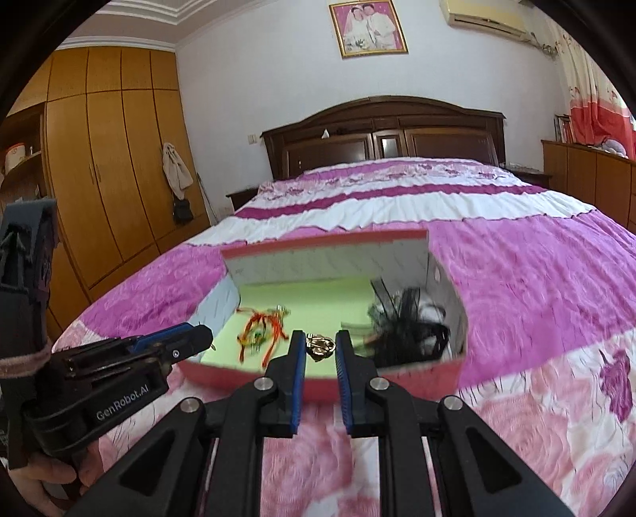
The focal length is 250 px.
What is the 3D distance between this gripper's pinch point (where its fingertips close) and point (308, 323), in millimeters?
154

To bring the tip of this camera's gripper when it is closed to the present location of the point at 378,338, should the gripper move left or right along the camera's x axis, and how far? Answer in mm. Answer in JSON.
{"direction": "right", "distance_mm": 54}

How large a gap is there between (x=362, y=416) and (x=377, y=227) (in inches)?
18.69

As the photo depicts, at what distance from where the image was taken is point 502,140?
132.8 centimetres

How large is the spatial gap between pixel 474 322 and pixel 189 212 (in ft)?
7.790

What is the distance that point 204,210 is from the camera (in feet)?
7.450

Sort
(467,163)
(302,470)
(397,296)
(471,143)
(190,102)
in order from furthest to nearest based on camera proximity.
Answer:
(190,102) → (471,143) → (467,163) → (397,296) → (302,470)

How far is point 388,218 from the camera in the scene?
55.7 centimetres

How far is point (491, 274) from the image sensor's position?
267mm

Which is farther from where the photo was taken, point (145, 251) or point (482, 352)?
point (145, 251)

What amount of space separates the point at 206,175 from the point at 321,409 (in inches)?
99.55

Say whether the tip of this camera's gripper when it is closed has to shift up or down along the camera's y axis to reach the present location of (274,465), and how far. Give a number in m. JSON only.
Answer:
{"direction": "down", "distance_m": 0.103}

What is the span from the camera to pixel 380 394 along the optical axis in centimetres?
7.0

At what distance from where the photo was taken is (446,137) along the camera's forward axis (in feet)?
4.682

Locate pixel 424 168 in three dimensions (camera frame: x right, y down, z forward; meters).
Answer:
(0.567, -0.576, 1.130)

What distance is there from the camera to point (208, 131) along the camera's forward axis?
1891mm

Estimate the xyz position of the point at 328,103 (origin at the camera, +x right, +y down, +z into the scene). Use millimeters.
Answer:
(77, -1387, 1599)

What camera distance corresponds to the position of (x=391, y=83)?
4.587 feet

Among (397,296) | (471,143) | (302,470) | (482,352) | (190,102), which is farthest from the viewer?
(190,102)

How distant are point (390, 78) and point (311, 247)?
1.945 metres

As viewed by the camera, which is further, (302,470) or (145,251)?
(145,251)

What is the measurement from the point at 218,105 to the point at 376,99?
142.9 cm

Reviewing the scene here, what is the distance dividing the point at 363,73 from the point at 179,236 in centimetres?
213.0

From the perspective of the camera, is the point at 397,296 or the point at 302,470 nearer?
the point at 302,470

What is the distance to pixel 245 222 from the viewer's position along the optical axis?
2.795 ft

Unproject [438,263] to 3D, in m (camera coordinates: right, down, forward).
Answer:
(0.129, -0.013, 0.240)

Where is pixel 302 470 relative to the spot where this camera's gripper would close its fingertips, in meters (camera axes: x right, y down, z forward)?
(-0.013, 0.102, 0.004)
